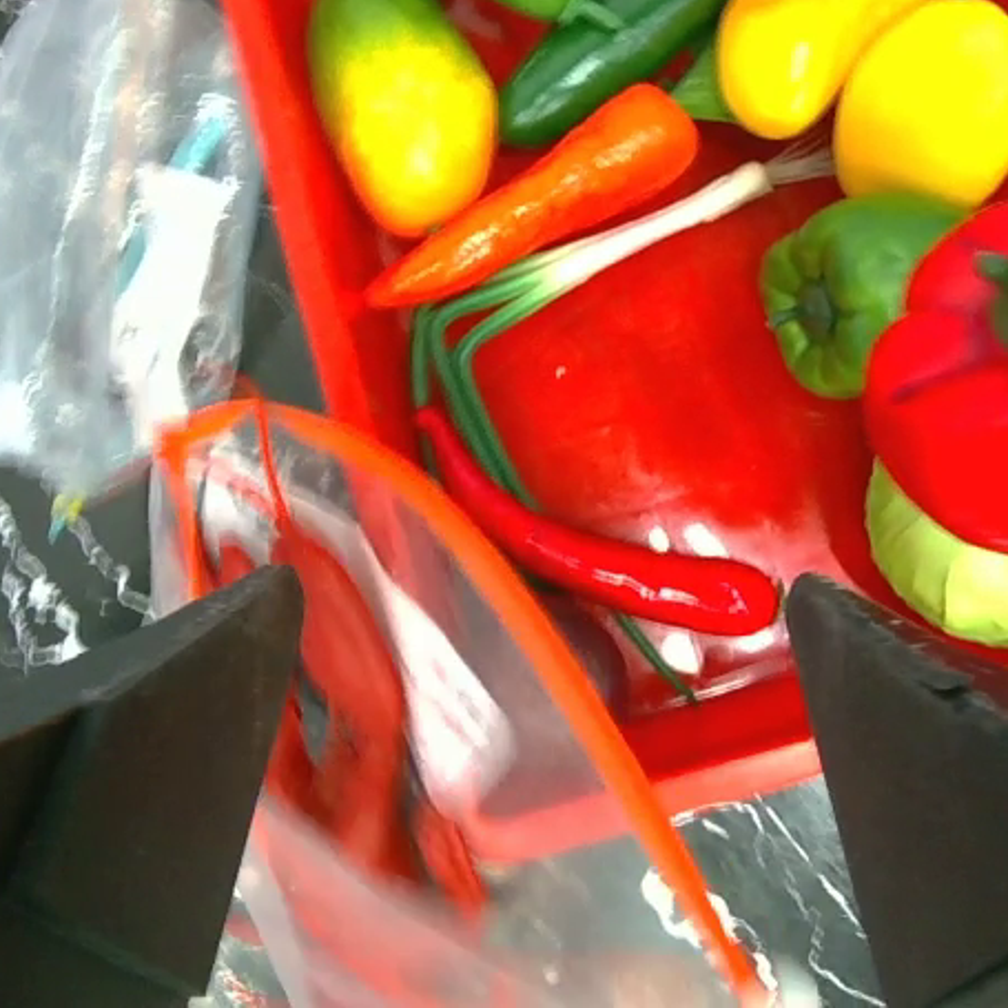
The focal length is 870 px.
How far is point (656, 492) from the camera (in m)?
0.364
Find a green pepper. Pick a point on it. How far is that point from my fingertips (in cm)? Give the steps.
Where the fingertips would meet: pixel (543, 596), depth ≈ 14.9 cm
Green pepper: pixel (834, 278), depth ≈ 30.2 cm
Ahead = object depth - fingertip depth = 30.2 - 14.9 = 15.3 cm
Right of the fingertips ≈ 10.0 cm
Down from the fingertips ≈ -9.2 cm
Distance = sqrt(ahead^2 + right^2 + down^2) = sqrt(15.3^2 + 10.0^2 + (-9.2)^2) = 20.5 cm
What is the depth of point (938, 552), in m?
0.293
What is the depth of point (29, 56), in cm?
27.9
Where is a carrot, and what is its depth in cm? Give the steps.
Pixel: (623, 156)
Edges: (424, 303), (682, 111)
Span in the image = sqrt((682 - 424)^2 + (303 - 111)^2) = 322 px
Actual span ≈ 12.5 cm
Depth = focal length * actual span / span in the image = 870 * 12.5 / 322 = 33.8 cm
